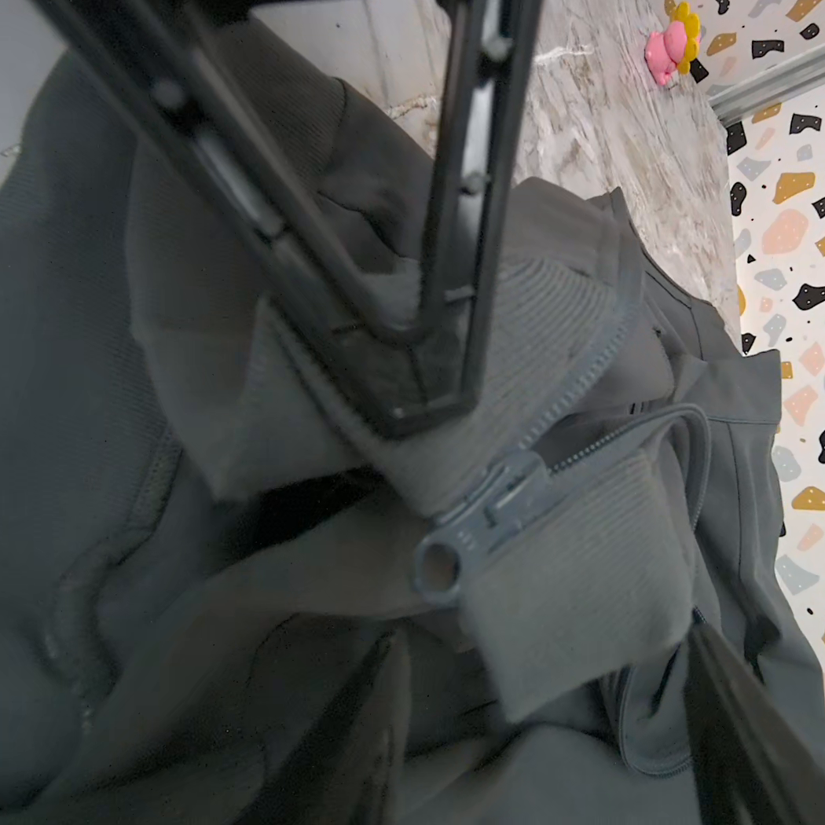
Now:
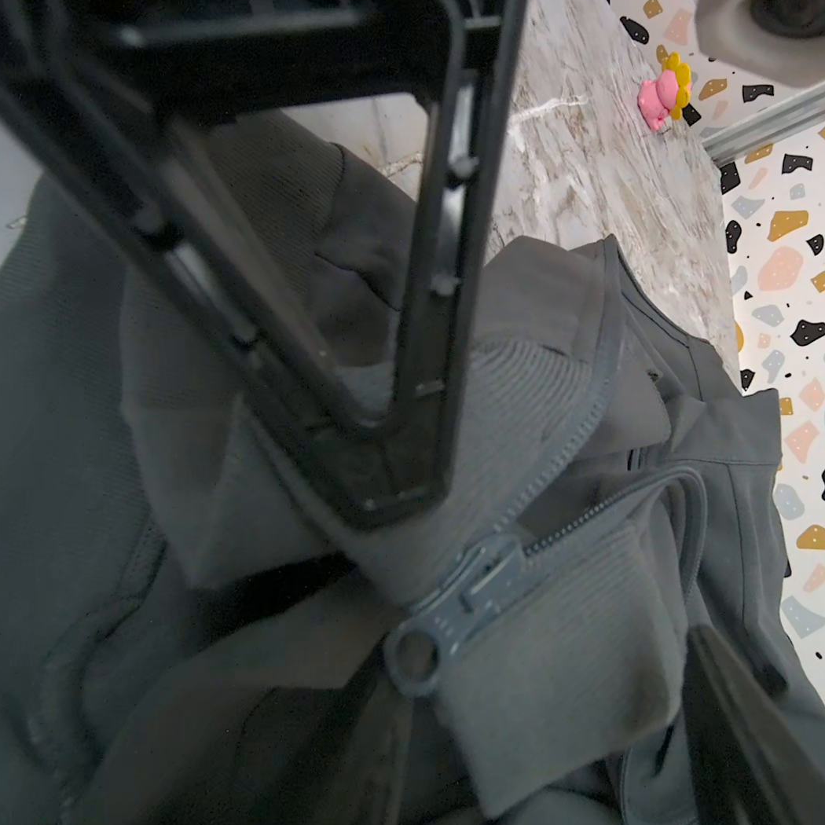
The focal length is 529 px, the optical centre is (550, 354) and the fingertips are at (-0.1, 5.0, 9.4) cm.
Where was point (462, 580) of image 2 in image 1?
[487, 495]
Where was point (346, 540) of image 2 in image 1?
[374, 450]
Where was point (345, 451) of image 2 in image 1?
[374, 357]
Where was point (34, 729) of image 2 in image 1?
[51, 645]
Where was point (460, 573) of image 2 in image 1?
[485, 488]
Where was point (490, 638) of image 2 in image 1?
[512, 552]
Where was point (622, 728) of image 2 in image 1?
[638, 641]
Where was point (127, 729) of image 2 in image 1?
[145, 645]
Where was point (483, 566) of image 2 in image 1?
[506, 483]
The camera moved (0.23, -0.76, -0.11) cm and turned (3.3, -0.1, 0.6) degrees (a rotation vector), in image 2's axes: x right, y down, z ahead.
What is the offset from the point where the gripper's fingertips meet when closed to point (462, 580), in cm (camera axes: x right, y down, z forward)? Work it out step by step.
In image 1: (487, 495)
Lens distortion: small, but non-square pixels can throw off triangulation
Estimated depth ≈ 8.8 cm
Right of the camera ≈ -1.5 cm
Down from the camera ≈ 3.5 cm
Offset = (right, down, depth) − fingertips = (-1.5, 3.5, 8.8) − (-0.1, 5.0, 9.4) = (-1.4, -1.5, -0.6) cm
Would closing now pinch that exact spot? maybe
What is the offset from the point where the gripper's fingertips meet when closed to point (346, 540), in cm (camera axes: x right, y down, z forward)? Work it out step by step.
In image 1: (374, 450)
Lens distortion: small, but non-square pixels can throw off triangulation
Estimated depth ≈ 8.0 cm
Right of the camera ≈ -3.1 cm
Down from the camera ≈ 2.6 cm
Offset = (right, down, depth) − fingertips = (-3.1, 2.6, 8.0) − (-0.1, 5.0, 9.4) = (-3.0, -2.4, -1.4) cm
Would closing now pinch that exact spot? no
